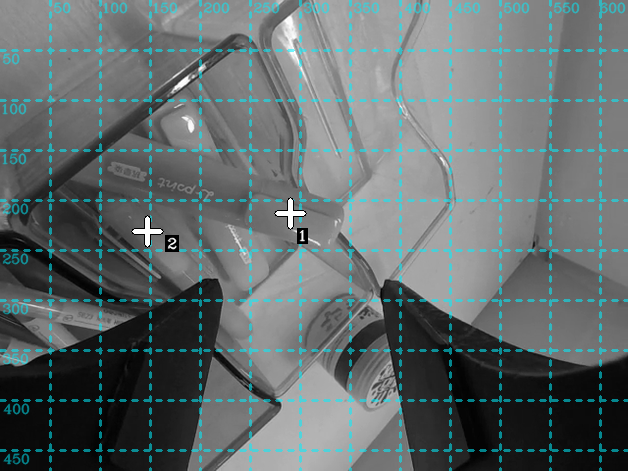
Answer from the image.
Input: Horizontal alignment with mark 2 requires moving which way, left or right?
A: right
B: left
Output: B
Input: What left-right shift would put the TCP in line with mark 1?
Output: 0.5 cm left
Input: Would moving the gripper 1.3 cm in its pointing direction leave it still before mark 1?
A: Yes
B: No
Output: A
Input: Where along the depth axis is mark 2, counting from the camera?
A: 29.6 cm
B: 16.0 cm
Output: B
